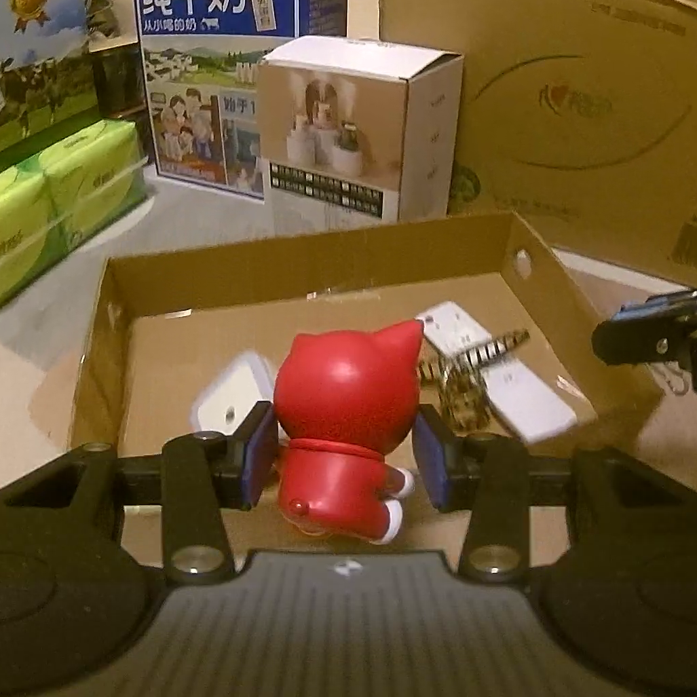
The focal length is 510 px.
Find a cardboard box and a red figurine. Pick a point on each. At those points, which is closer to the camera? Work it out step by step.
Cardboard box: at (354, 119), depth ≈ 35.1 cm
Red figurine: at (347, 392), depth ≈ 13.2 cm
Comparison: 13.2 < 35.1
Closer: red figurine
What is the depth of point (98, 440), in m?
0.255
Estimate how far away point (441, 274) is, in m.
0.425
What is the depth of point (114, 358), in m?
0.316
